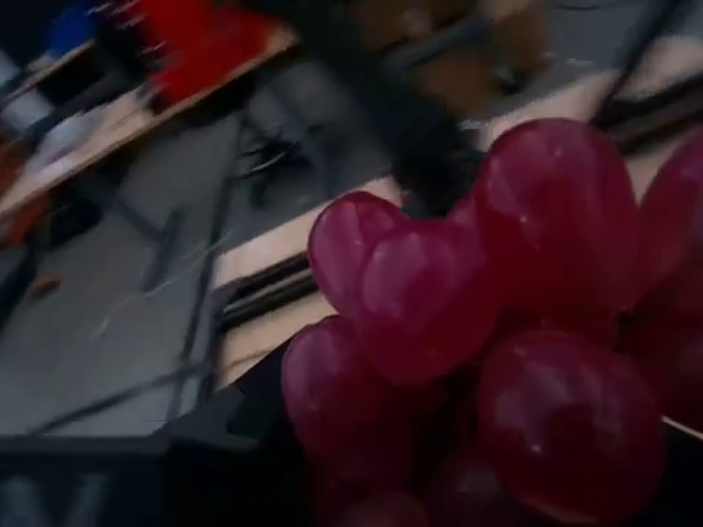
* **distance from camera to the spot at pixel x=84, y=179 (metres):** 2.62
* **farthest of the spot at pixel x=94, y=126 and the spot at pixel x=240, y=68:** spot at pixel x=94, y=126
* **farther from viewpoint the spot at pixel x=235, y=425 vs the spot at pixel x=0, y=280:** spot at pixel x=0, y=280
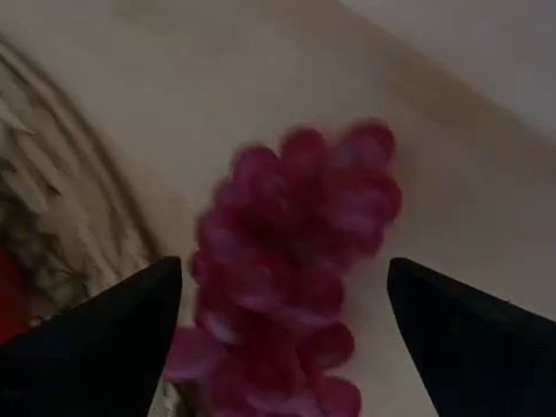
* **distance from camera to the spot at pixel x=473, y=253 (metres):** 0.13
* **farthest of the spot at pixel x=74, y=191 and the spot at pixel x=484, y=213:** spot at pixel x=74, y=191
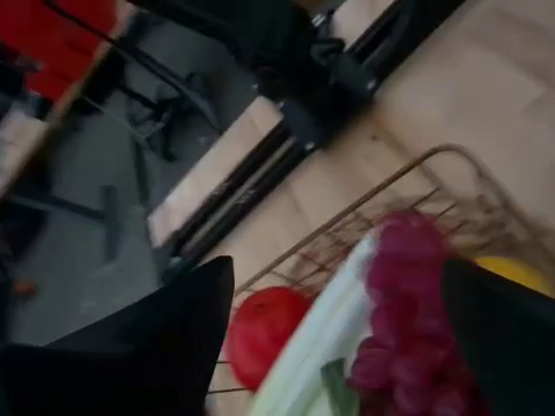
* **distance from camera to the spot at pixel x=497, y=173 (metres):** 0.34
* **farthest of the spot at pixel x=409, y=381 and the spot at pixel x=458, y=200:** spot at pixel x=458, y=200
